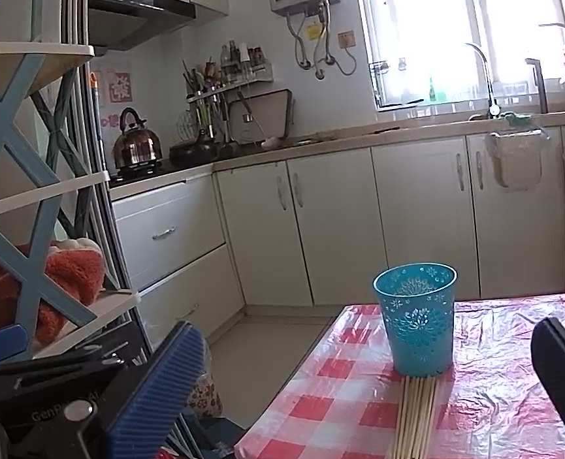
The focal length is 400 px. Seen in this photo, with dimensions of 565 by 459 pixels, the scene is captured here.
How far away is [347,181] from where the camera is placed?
1614mm

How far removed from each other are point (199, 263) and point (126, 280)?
997 mm

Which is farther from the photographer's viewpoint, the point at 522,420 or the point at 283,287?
the point at 283,287

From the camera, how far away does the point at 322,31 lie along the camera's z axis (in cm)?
200.1

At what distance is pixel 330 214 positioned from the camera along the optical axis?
1.688 metres

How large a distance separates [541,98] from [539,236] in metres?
0.719

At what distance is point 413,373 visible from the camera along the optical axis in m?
0.596

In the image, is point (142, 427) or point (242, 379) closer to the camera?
point (142, 427)

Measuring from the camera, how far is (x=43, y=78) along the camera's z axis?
472mm

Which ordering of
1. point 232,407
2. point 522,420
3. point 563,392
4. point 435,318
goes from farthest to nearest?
point 232,407 > point 435,318 > point 522,420 > point 563,392

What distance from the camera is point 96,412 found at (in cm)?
8.5

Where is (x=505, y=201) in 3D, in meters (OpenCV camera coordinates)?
(0.836, -0.103, 1.346)

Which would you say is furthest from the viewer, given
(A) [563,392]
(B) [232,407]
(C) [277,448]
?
(B) [232,407]

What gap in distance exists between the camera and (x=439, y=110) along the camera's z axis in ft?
6.225

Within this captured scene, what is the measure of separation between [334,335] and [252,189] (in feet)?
3.677

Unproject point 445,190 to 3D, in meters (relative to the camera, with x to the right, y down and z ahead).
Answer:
(0.620, -0.147, 1.447)

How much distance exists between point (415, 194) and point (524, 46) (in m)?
1.066

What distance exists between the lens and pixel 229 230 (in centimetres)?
193.4

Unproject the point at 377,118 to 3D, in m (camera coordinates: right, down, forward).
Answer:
(0.492, -0.588, 2.023)

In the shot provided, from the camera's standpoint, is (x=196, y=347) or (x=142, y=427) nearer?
(x=142, y=427)

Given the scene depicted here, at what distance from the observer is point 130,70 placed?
2.063 metres

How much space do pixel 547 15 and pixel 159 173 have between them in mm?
2058

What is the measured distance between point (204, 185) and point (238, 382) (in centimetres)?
87.2
